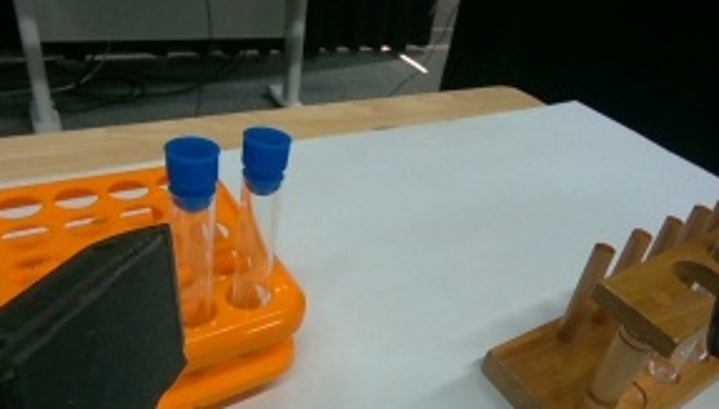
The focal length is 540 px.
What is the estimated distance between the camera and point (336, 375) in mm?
251

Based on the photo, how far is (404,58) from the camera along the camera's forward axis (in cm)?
259.1

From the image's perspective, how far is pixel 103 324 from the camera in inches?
2.68

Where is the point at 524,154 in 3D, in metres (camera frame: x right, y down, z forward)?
(0.150, -0.045, 0.486)

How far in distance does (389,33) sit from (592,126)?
209.5 centimetres

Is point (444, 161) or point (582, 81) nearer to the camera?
point (444, 161)

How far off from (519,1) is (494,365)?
4.376 ft

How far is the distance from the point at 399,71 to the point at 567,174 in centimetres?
203.8

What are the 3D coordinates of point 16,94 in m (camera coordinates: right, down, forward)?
(-1.053, -0.338, 1.739)

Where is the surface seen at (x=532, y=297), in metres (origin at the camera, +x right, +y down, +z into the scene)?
(0.104, 0.056, 0.319)

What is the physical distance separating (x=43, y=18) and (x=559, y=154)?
1.451m

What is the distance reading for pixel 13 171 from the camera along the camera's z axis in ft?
1.236

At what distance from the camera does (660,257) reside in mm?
218

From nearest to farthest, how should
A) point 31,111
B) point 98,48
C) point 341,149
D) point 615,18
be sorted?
point 341,149, point 615,18, point 31,111, point 98,48

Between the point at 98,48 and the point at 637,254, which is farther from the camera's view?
the point at 98,48

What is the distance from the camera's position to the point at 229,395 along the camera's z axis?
217mm

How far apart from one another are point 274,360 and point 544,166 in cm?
32.9

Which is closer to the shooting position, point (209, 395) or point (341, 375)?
point (209, 395)

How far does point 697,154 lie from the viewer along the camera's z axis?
0.983 meters

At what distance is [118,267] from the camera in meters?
0.072

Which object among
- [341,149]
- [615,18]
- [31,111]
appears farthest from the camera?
[31,111]

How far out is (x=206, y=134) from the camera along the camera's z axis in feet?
1.526

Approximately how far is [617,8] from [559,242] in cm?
96.8
